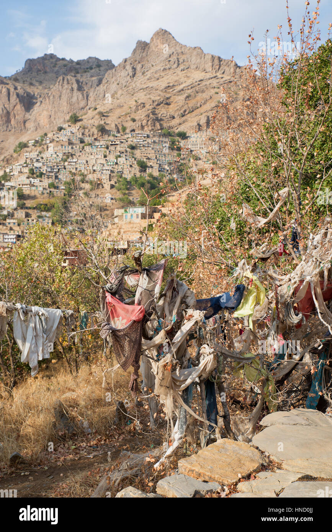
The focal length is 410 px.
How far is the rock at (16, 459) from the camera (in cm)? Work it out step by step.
Endpoints: (9, 460), (27, 460)
Physical size ≈ 28.4 cm
Apparent size = 27 - 9 = 18 px
Depth = focal length · physical size / apparent size = 410 · 28.4 / 18 = 646.9 cm
